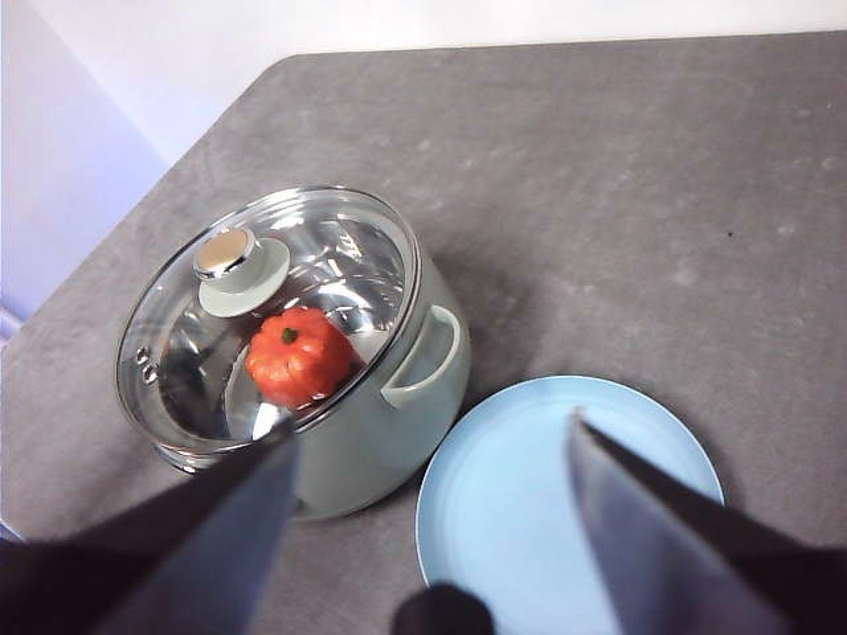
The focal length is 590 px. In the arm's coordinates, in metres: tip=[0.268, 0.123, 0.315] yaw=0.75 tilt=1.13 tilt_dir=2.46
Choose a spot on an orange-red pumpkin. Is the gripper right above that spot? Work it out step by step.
Orange-red pumpkin: pixel (301, 355)
Where the gripper would land: below the picture
Gap right in the picture ≈ -0.162 m
Gap up in the picture ≈ 0.210 m
Picture right, in the arm's axes = (cos(yaw), sin(yaw)) = (cos(0.75), sin(0.75)) = (0.732, 0.682)
Picture up, in the arm's axes = (-sin(yaw), cos(yaw)) = (-0.682, 0.732)
Move = gap right × picture right + gap up × picture up = -0.162 × (0.732, 0.682) + 0.210 × (-0.682, 0.732) = (-0.262, 0.043) m
New position = tip + move = (0.268, 0.123) + (-0.262, 0.043) = (0.006, 0.166) m
Length of the move = √((-0.262)² + 0.043²) = 0.266 m
Lined up (within 0.02 m)? 0.266 ≥ 0.02, so no
